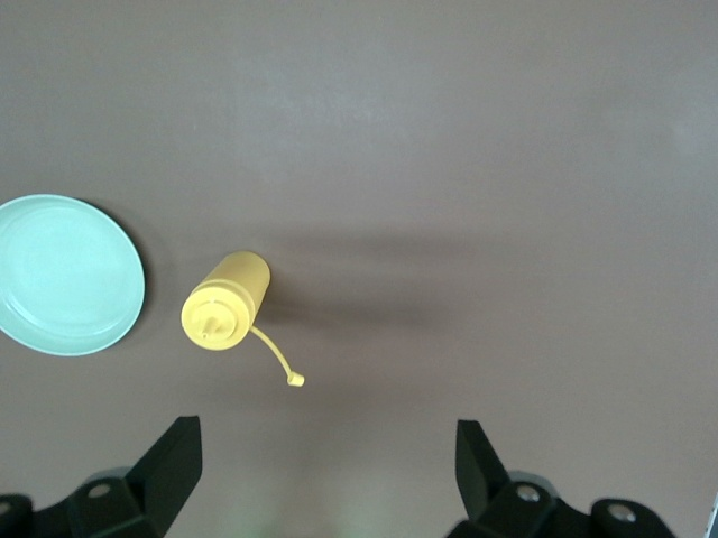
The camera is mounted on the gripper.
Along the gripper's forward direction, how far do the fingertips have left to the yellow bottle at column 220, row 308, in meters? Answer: About 0.226m.
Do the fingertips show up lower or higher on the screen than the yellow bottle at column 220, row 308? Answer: The fingertips are lower in the photo.
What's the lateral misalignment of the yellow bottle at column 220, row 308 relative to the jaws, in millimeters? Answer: It's 113mm left.
